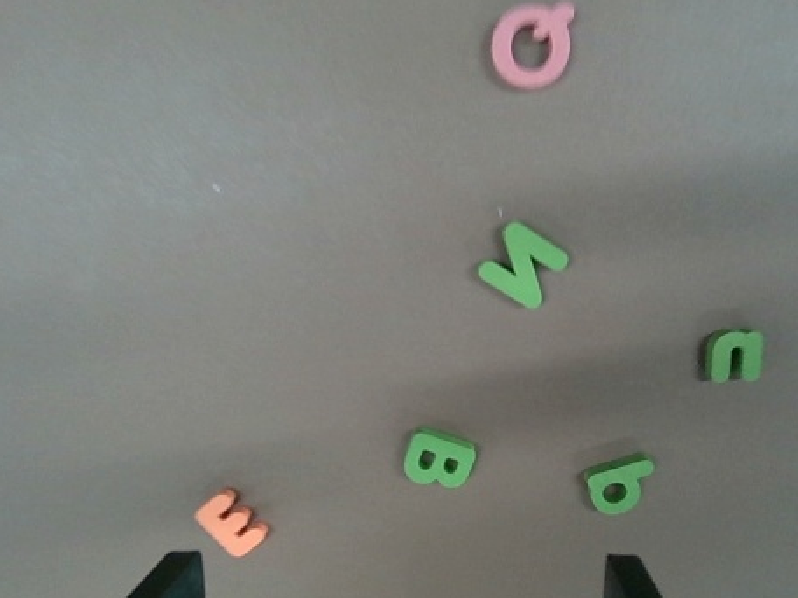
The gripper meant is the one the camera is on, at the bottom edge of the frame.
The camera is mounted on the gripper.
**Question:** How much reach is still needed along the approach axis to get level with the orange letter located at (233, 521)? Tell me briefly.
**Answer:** Something like 16.2 cm.

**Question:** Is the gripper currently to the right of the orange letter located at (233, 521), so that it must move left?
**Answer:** yes

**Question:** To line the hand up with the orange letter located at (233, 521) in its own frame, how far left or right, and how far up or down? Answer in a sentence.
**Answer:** It's 9.4 cm left and 4.3 cm down.

